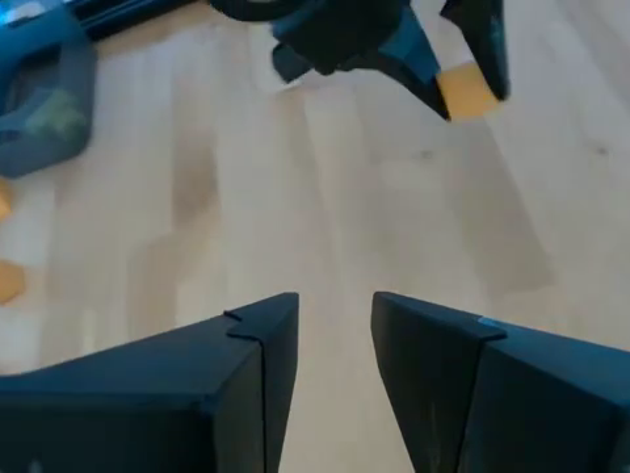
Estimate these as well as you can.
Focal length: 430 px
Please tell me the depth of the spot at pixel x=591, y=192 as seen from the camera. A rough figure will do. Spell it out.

three hundred four millimetres

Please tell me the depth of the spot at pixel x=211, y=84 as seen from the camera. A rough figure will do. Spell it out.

four hundred fifty-one millimetres

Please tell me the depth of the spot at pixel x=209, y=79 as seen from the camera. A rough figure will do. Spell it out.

four hundred fifty-four millimetres

